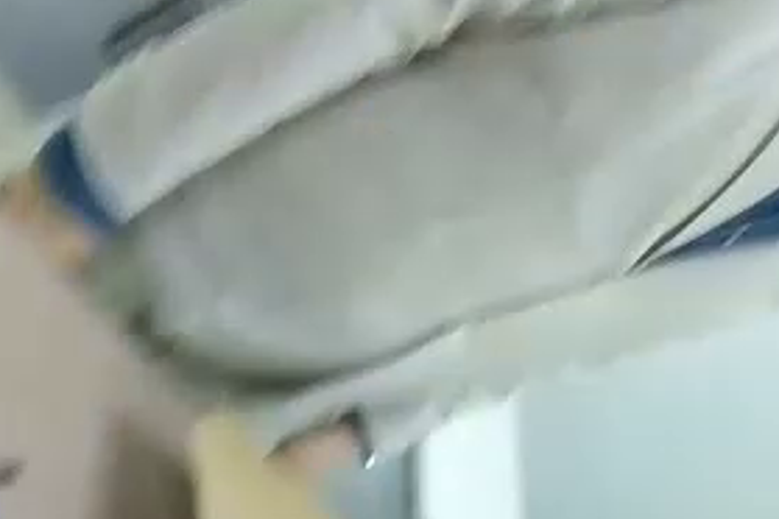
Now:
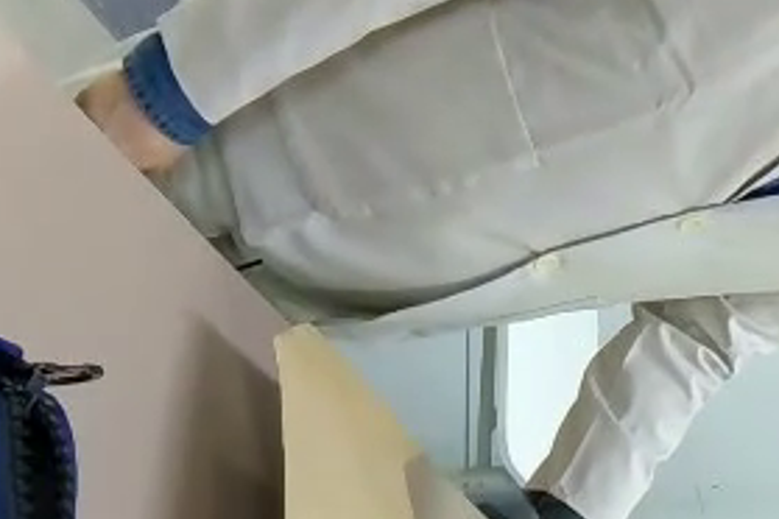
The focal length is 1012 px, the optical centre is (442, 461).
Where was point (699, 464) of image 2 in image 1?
out of view
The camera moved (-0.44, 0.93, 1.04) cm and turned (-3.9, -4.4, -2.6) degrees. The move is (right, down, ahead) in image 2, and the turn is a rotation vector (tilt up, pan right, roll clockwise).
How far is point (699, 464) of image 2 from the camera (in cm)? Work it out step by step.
Match in image 1: out of view, so can't triangulate
Depth ≈ 334.6 cm
